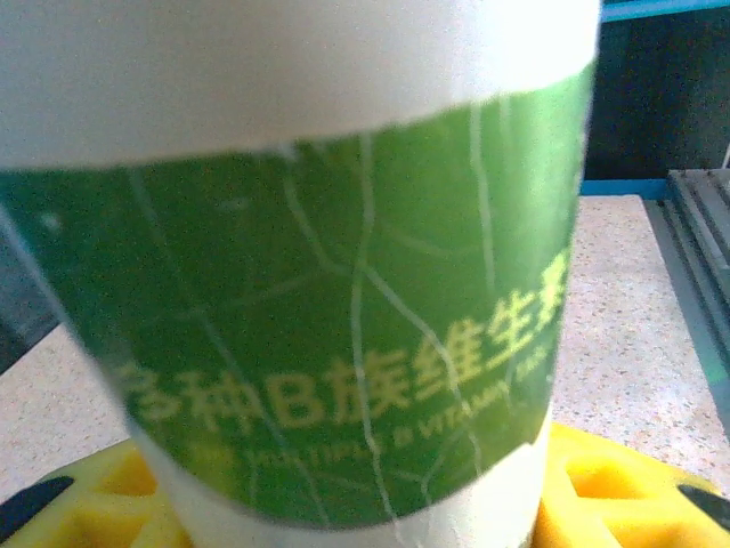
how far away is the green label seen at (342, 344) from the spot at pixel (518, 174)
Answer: 0.023 metres
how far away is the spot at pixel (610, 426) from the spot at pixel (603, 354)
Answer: 0.074 metres
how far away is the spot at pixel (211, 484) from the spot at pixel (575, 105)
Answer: 0.055 metres
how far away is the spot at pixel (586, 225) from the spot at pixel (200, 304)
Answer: 0.579 metres
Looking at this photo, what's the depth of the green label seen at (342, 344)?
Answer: 0.041 metres
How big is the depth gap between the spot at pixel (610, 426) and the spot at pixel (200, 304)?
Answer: 0.290 metres
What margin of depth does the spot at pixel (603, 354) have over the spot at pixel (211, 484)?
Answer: 0.335 metres
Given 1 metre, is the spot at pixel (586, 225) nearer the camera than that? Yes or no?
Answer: yes
